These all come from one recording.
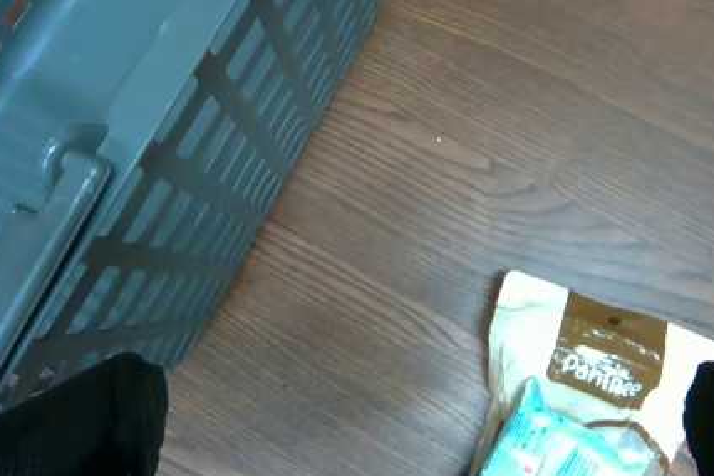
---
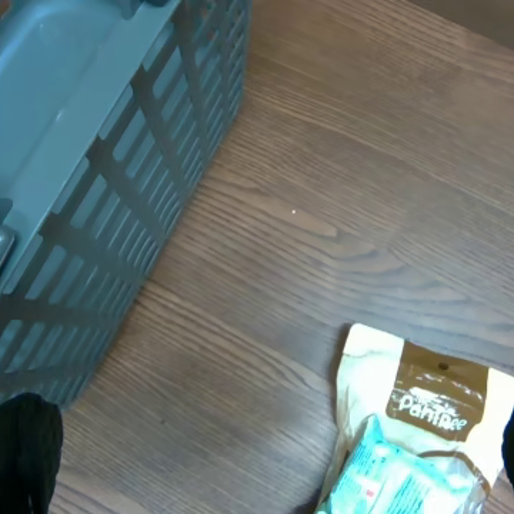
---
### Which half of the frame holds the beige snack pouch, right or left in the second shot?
right

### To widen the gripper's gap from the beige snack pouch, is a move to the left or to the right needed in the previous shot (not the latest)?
left

